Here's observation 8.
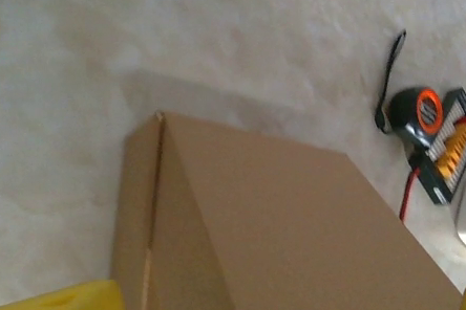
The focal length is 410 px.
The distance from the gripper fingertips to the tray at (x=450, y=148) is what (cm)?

~41.2 centimetres

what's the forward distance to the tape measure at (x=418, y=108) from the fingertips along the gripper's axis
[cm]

~31.4 centimetres

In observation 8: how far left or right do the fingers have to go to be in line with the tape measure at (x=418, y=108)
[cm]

right by 12.4 centimetres

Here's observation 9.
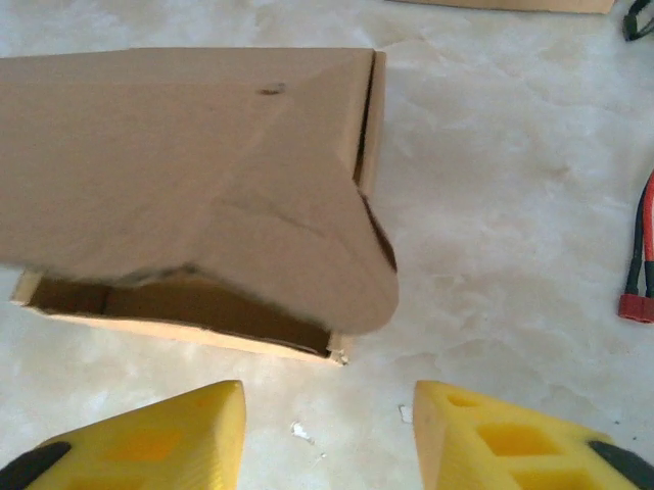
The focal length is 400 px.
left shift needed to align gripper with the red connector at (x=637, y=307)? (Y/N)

N

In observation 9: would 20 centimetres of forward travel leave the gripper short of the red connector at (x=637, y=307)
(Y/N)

N

